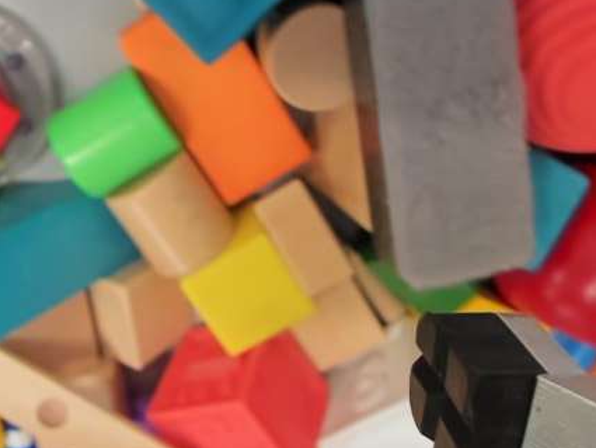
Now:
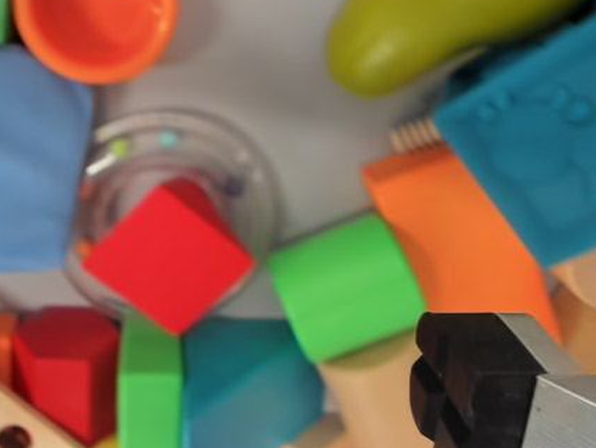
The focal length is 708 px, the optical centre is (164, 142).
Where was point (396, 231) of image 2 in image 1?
[144, 75]
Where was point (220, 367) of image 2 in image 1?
[17, 213]
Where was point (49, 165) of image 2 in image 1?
out of view
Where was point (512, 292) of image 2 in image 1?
[255, 115]
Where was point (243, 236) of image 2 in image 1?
[27, 103]
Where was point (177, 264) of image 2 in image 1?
out of view
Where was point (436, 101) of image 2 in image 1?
out of view
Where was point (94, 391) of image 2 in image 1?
out of view
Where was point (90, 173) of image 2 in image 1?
out of view
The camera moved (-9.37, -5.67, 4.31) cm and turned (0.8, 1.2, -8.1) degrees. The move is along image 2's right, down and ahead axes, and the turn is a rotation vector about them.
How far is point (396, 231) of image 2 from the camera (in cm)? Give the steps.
In image 1: (144, 75)
Lens distortion: small
Corrected for the turn = (144, 75) rotated by (-0.8, -1.2, 8.1) degrees = (138, 82)
Disparity in x = 138 - 396 = -258 px
Pixels from centre = 138 - 164 = -26 px
Depth = (focal length * move right - pixels from centre * move ahead) / disparity = (708 * (-9.37) - (-26) * 4.31) / (-258) = (-6633.96 - (-112.06)) / (-258) = -6521.9 / (-258) = 25.3 cm
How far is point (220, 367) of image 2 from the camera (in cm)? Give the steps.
In image 1: (17, 213)
Lens distortion: small
Corrected for the turn = (17, 213) rotated by (-0.8, -1.2, 8.1) degrees = (-8, 201)
Disparity in x = -8 - 220 = -228 px
Pixels from centre = -8 - 164 = -172 px
Depth = (focal length * move right - pixels from centre * move ahead) / disparity = (708 * (-9.37) - (-172) * 4.31) / (-228) = (-6633.96 - (-741.32)) / (-228) = -5892.64 / (-228) = 25.8 cm
